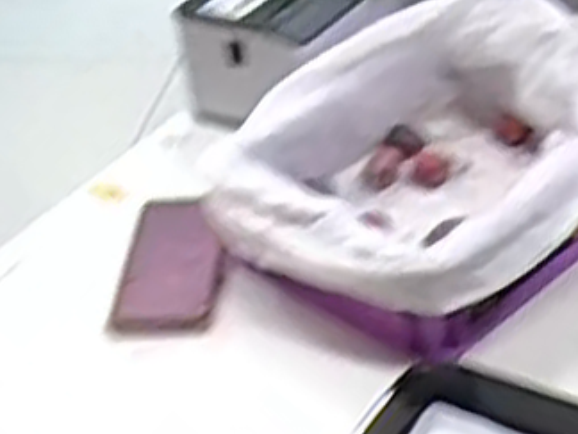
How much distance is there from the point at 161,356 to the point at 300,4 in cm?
36.8

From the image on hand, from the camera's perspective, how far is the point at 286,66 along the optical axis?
107.9cm

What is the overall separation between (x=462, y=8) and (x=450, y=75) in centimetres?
6.5

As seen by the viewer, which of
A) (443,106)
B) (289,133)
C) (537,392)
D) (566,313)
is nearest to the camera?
(537,392)

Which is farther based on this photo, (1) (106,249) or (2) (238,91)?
(2) (238,91)

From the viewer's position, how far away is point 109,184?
3.586 feet

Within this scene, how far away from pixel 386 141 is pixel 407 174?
0.033 m

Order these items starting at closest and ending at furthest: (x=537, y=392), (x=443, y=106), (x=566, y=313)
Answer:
(x=537, y=392)
(x=566, y=313)
(x=443, y=106)

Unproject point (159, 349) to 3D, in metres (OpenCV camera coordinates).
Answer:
(-0.094, 0.097, 0.910)

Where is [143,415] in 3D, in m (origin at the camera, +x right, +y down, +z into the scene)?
(-0.102, 0.140, 0.875)

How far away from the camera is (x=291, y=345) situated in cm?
89.8

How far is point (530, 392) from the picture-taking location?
2.577 feet

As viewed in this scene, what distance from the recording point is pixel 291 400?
862mm

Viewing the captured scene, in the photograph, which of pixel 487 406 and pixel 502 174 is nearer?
pixel 487 406

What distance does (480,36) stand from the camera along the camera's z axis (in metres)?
1.019

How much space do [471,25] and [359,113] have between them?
11.9 centimetres

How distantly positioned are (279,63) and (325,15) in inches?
2.58

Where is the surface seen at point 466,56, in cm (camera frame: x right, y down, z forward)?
(15.0, -13.6, 103.6)

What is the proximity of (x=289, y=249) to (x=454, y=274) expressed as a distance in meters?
0.120

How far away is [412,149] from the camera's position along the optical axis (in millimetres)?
1031

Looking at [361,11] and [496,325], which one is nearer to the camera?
[496,325]

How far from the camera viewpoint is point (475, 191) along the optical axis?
1.007 metres

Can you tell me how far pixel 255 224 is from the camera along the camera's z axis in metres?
0.885
